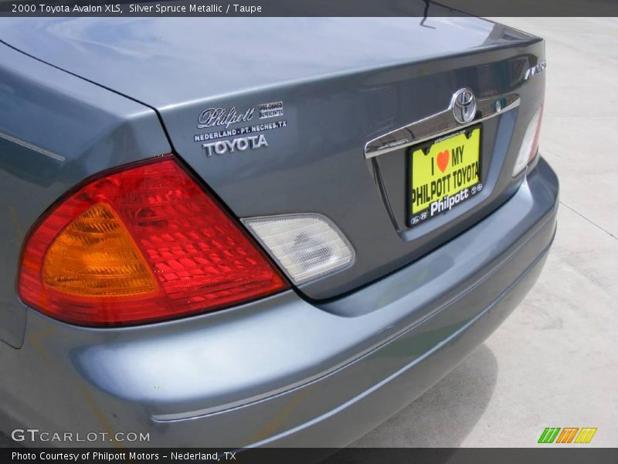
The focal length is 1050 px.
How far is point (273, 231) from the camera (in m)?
2.08
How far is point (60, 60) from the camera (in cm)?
214.0
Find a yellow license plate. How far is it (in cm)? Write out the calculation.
Position in the image: (443, 175)
Opposite edges: (409, 223), (478, 127)
Size in the image = sqrt((478 - 409)^2 + (223 - 127)^2) = 118 px
Real size: about 27.2 cm
Distance = focal length * real size / size in the image = 1050 * 27.2 / 118 = 242.0 cm
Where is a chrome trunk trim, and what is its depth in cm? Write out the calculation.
Position in the image: (437, 124)
Opposite edges: (365, 151), (517, 98)
Size in the image = sqrt((517 - 365)^2 + (151 - 98)^2) = 161 px
Real size: about 35.2 cm
Distance = focal length * real size / size in the image = 1050 * 35.2 / 161 = 229.6 cm
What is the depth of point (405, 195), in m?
2.33
